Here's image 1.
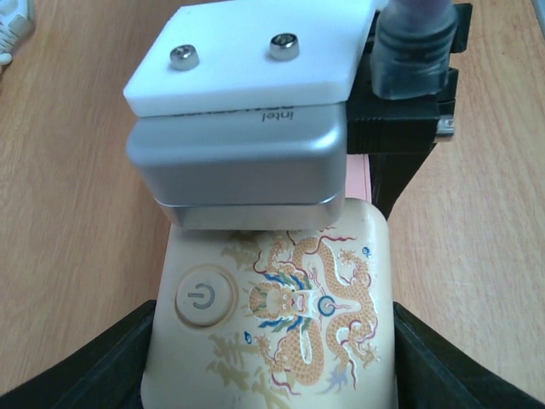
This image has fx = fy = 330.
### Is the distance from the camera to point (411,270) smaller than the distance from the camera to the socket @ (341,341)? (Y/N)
N

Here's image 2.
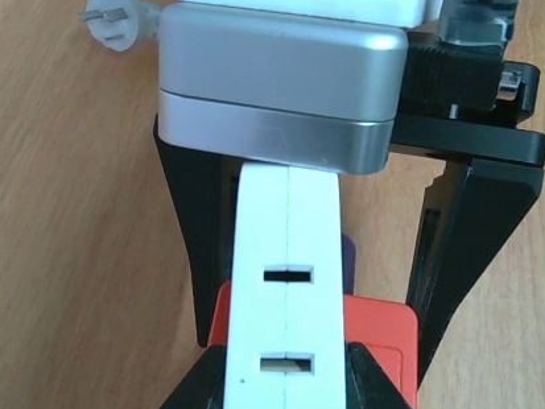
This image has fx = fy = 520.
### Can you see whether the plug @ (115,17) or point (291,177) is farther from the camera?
the plug @ (115,17)

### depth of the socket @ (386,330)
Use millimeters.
about 147 mm

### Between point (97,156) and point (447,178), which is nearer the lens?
point (447,178)

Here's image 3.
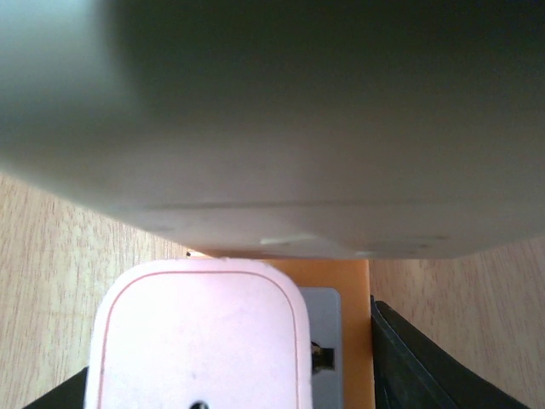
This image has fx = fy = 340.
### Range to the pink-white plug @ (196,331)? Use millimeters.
about 43 mm

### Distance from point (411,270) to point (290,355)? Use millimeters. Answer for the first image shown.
about 129 mm

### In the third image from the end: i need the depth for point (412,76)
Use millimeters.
about 60 mm

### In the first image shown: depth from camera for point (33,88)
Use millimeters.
about 271 mm

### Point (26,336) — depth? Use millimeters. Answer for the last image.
about 117 mm

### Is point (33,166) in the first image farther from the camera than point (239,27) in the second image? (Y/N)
Y

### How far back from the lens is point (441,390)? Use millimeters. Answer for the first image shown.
about 63 mm

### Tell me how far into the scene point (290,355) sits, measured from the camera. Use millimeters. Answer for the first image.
about 77 mm

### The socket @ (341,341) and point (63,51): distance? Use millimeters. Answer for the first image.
about 323 mm

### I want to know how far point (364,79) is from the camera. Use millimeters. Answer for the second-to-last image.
about 85 mm

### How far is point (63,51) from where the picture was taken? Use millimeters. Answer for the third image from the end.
about 282 mm

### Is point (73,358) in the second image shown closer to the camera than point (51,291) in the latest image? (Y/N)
N

